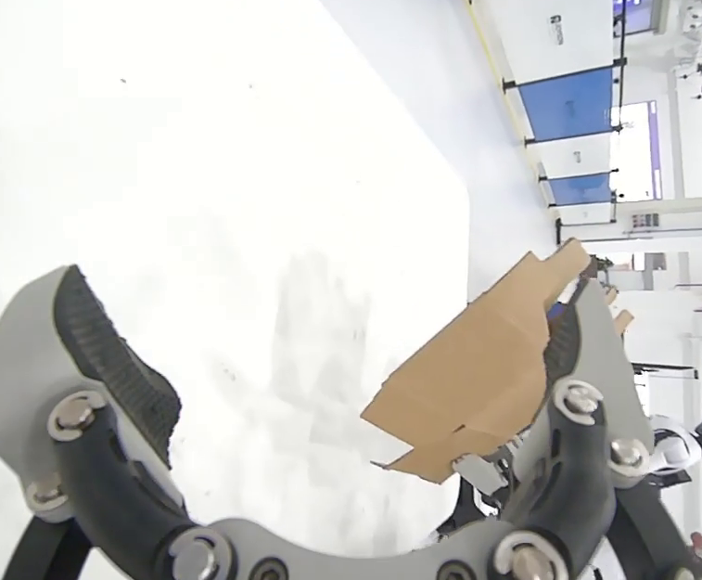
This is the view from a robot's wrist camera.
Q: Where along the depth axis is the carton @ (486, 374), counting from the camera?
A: 30 cm
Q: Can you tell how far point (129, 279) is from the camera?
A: 25 cm
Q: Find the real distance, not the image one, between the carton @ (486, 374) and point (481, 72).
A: 392 cm
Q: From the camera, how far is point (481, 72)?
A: 360 cm
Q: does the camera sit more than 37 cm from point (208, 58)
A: no
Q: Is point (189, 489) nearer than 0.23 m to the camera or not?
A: no
